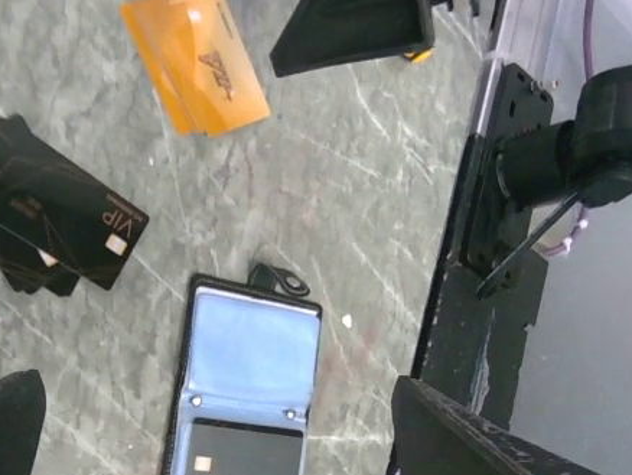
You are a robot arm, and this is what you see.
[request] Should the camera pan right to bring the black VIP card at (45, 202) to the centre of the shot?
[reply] No
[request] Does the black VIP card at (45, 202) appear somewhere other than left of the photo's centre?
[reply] No
